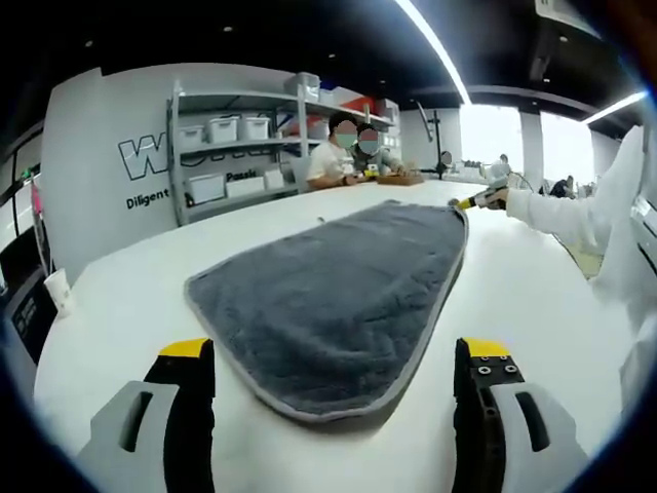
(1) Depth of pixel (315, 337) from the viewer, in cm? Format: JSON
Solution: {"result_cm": 17.5}
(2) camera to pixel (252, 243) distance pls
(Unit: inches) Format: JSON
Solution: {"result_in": 17.8}
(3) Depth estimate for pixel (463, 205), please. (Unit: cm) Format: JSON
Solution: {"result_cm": 53.2}
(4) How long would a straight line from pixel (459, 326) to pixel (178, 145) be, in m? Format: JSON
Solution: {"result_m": 2.078}
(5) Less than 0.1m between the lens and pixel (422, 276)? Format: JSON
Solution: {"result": false}
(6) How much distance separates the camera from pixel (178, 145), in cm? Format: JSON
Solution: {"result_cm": 135.5}
